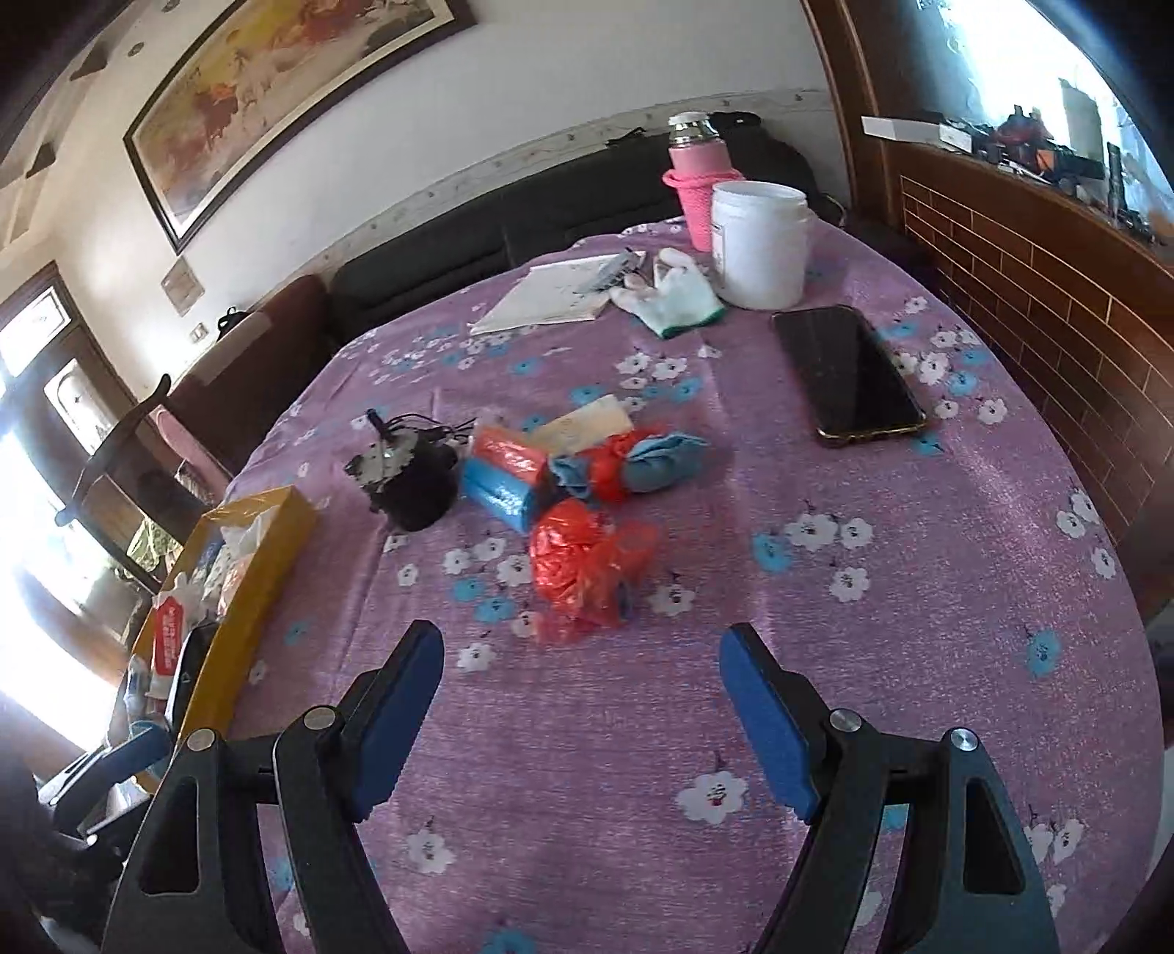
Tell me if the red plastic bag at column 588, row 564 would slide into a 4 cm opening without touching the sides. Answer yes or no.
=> no
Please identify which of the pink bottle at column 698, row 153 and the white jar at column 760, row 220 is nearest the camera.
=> the white jar
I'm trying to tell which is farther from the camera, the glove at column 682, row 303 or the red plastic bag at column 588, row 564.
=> the glove
